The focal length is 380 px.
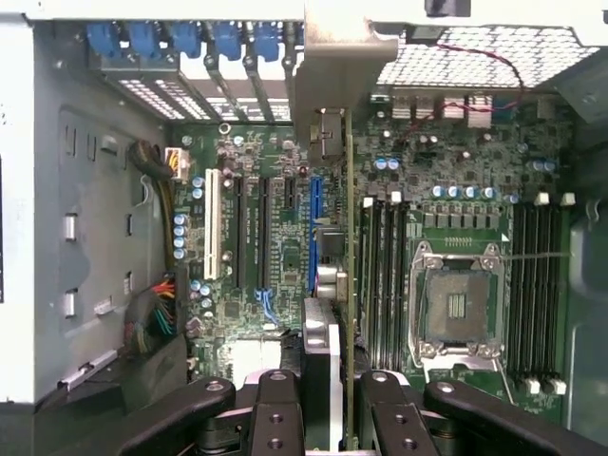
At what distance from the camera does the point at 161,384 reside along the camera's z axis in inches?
9.55

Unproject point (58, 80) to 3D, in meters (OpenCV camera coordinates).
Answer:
(-0.114, -0.071, 0.173)

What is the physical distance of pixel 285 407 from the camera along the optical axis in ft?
0.292

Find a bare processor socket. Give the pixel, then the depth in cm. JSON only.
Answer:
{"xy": [456, 304], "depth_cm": 30.2}

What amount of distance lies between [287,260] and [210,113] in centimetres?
12.7

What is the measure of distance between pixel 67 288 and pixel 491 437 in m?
0.189

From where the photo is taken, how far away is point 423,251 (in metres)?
0.302

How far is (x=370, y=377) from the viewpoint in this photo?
0.108 metres

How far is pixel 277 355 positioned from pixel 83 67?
0.234m

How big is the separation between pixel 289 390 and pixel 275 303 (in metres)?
0.208

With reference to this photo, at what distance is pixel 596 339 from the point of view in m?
0.274

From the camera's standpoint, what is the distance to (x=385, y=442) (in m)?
0.075

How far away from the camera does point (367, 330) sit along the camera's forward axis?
0.994 feet

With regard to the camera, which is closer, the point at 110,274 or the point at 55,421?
the point at 55,421

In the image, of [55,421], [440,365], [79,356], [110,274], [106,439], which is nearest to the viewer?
[106,439]

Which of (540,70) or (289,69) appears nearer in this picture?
(289,69)

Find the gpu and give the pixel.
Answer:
[349, 286]

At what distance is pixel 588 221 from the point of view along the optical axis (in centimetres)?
28.5

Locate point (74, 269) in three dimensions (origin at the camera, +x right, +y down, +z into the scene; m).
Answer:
(-0.117, 0.019, 0.189)
